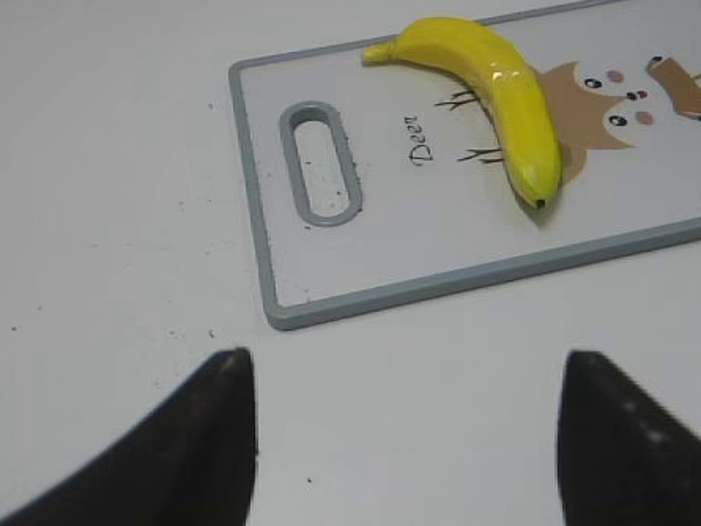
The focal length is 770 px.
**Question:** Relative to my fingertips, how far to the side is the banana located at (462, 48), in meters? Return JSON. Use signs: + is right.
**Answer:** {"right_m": 0.042}

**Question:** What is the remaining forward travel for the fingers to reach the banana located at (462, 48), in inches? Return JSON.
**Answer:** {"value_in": 15.7}

